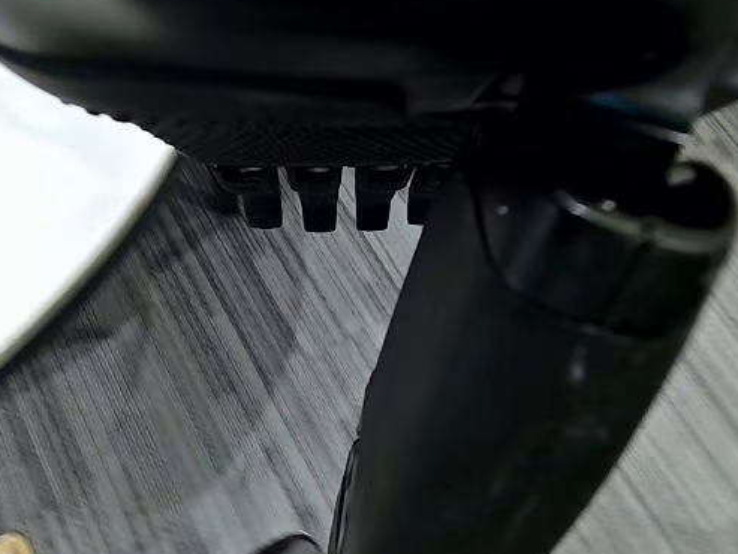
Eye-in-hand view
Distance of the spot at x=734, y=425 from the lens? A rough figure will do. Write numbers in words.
seventy-two centimetres
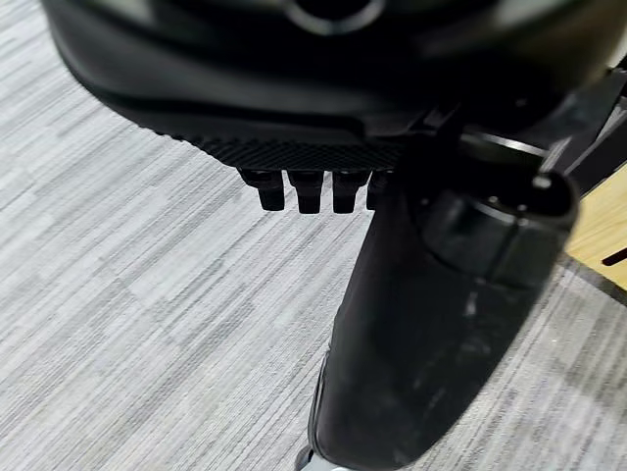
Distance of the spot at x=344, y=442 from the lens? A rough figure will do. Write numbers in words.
eight centimetres
